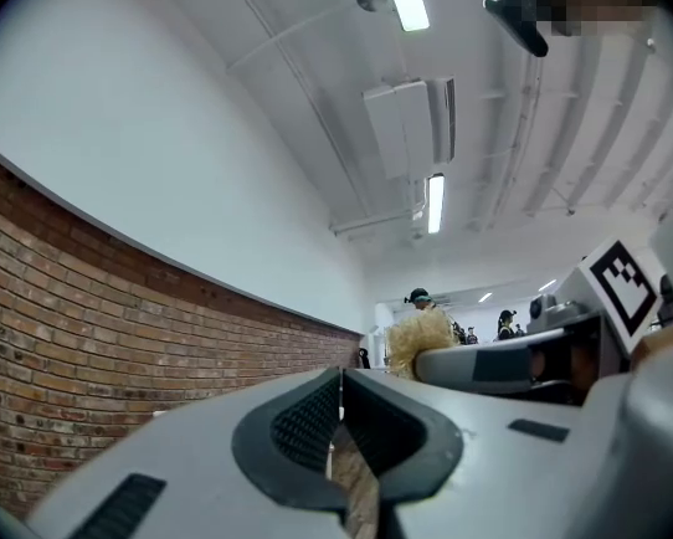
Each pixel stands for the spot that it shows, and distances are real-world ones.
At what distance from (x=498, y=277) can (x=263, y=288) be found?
4.235 meters

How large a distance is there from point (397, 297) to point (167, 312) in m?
3.700

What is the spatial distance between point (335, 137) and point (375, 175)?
797 mm

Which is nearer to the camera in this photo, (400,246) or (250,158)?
(250,158)

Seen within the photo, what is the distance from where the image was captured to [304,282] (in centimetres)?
183.5

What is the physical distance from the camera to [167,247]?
0.700 metres

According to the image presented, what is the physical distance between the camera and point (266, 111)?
1520 mm

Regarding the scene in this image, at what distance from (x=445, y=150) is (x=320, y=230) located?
5.559ft

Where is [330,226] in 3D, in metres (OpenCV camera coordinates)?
(-0.083, -0.637, 2.743)

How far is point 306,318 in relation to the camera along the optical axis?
1.987 metres

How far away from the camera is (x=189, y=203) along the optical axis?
2.717ft

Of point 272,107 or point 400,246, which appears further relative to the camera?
point 400,246

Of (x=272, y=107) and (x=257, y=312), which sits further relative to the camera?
(x=272, y=107)

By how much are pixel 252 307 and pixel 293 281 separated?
449 mm

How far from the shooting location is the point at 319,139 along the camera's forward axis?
186.1 cm

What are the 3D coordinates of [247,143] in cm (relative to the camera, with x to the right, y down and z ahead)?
(-72.3, -103.6, 129.6)

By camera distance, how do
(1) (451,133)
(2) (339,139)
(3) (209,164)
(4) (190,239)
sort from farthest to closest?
(2) (339,139), (1) (451,133), (3) (209,164), (4) (190,239)

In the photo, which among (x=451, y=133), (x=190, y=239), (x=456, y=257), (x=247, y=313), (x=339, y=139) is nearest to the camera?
(x=190, y=239)

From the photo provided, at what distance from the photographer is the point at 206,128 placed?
0.922 m

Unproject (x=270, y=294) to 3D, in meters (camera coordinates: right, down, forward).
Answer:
(-0.495, 0.188, 1.344)

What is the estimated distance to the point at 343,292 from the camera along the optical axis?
2793 mm

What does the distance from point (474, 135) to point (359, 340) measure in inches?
154.28

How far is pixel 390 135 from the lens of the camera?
1472 mm
